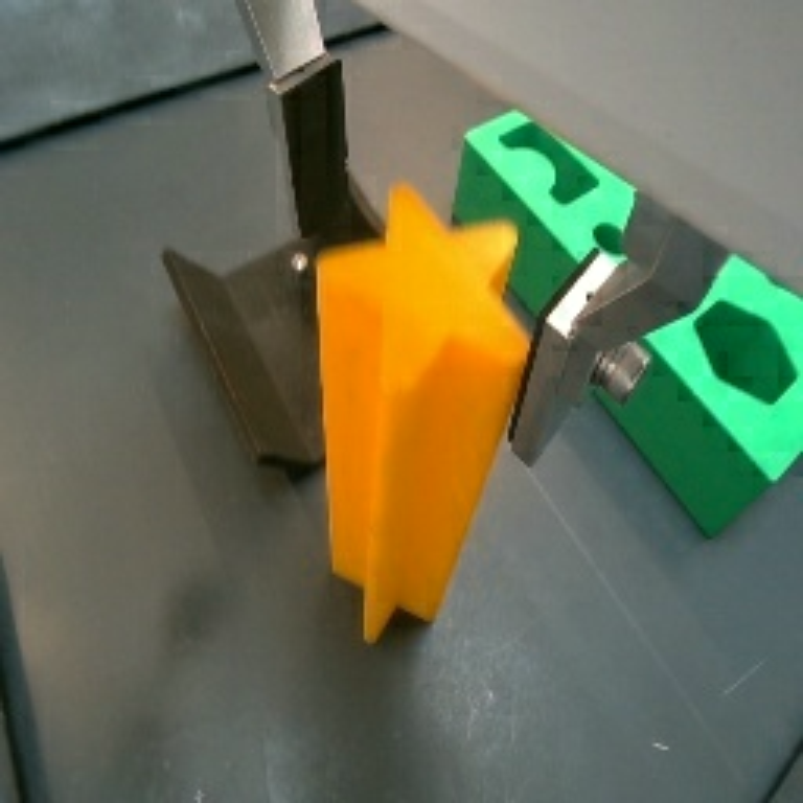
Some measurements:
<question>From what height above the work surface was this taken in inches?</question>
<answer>9.1</answer>
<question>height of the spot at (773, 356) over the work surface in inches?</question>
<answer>1.6</answer>
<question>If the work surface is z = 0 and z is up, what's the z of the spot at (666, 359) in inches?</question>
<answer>1.9</answer>
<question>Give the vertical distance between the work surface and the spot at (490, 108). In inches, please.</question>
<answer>0.0</answer>
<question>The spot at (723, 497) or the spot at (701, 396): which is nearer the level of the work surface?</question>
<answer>spot at (723, 497)</answer>
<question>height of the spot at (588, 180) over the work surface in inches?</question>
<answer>1.7</answer>
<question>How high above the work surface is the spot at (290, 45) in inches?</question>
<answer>6.1</answer>
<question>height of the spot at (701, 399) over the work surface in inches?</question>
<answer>1.9</answer>
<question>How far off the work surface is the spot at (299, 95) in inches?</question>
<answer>5.8</answer>
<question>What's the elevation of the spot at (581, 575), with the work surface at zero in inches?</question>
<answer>0.0</answer>
